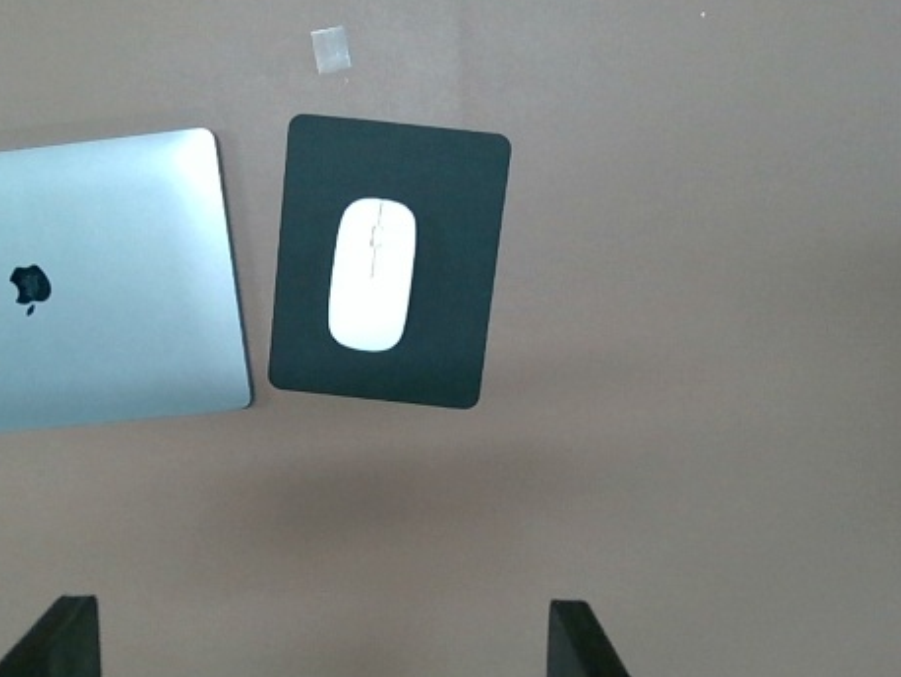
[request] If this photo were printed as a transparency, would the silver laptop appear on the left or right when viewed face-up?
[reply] left
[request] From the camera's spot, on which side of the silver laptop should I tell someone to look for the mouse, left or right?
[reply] right
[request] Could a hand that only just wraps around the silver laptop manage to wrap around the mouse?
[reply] yes
